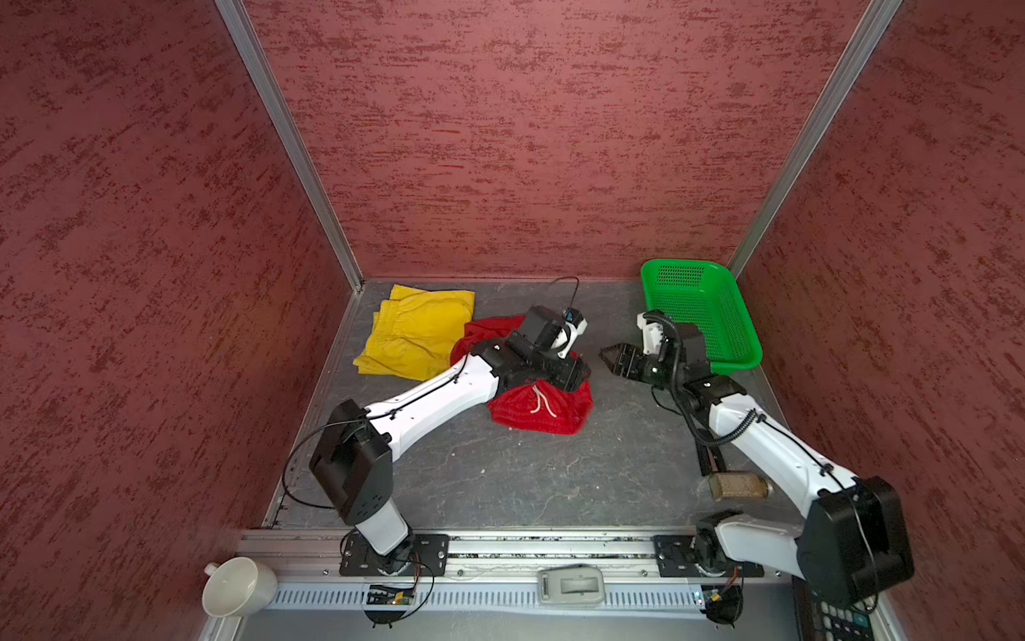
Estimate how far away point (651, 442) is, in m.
0.908
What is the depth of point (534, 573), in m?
0.745
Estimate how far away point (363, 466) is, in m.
0.429
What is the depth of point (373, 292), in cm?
120.6
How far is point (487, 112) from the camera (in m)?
0.857
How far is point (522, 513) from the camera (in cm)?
80.5
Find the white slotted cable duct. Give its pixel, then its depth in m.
(646, 593), 0.721 m
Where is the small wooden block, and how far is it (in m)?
(723, 485), 0.800 m
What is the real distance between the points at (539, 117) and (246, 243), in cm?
67.4
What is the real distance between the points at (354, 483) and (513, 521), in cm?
46.0
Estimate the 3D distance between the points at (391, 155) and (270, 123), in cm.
25.4
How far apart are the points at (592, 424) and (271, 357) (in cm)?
74.7
